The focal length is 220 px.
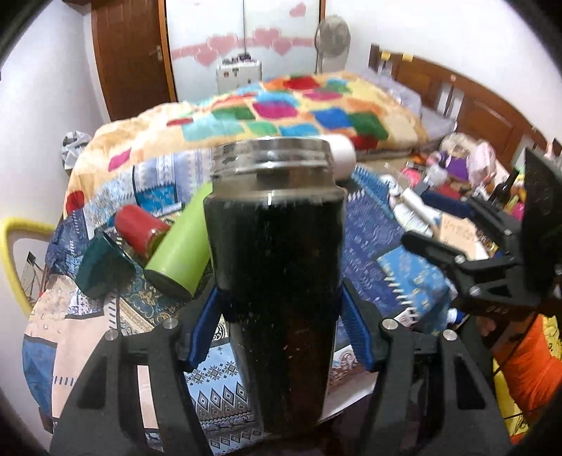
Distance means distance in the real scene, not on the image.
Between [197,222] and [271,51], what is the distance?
82.91 inches

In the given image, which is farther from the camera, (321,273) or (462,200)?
(462,200)

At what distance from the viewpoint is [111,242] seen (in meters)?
0.234

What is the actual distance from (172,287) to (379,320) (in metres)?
0.208

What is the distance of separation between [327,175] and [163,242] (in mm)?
208

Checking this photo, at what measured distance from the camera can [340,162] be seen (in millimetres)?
334

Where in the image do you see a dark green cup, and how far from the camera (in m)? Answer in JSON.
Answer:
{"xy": [103, 267], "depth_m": 0.211}

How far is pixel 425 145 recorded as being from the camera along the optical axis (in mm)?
827

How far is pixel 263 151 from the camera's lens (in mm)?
82

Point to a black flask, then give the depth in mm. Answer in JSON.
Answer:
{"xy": [278, 267], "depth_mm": 83}

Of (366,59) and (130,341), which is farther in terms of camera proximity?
(366,59)

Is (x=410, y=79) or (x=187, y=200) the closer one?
(x=187, y=200)

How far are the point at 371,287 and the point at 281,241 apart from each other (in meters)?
0.209

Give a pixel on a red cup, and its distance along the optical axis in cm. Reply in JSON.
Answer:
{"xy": [140, 233], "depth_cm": 24.3}

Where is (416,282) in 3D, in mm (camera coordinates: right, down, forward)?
(182, 74, 243)

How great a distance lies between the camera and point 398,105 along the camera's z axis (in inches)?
33.76

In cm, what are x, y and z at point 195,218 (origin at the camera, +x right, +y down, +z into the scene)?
(-10.5, -1.2, 25.2)

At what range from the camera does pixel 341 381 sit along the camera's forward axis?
192mm

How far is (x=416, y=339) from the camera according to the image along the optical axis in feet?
0.220

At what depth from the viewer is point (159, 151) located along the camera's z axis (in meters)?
0.482
